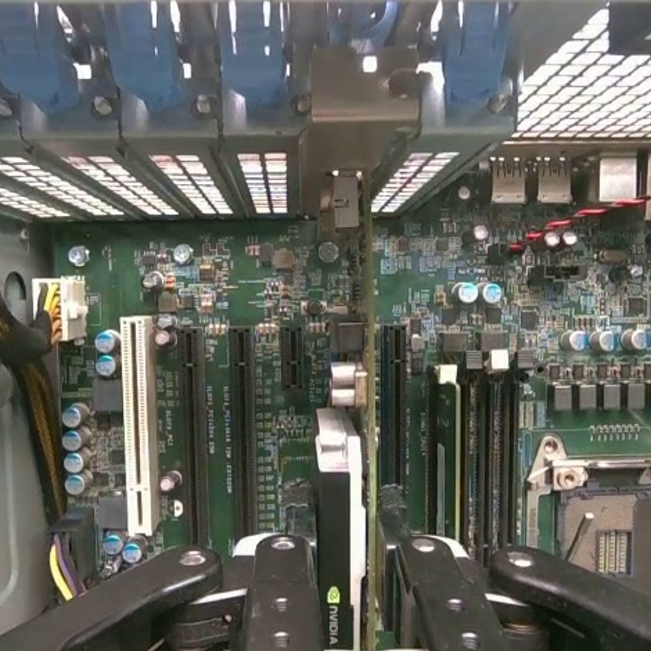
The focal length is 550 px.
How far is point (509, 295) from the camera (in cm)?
22.5
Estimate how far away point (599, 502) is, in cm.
23.0
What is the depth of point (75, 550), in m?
0.204
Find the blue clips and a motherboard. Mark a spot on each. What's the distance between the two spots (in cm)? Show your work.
Blue clips: at (146, 57), depth ~ 9.7 cm
Motherboard: at (243, 277), depth ~ 22.2 cm
Difference across the image ~ 2.6 cm
Depth difference = 22.2 - 9.7 = 12.5 cm
Total distance = sqrt(difference across the image**2 + depth difference**2) = sqrt(2.6**2 + 12.5**2) = 12.8 cm
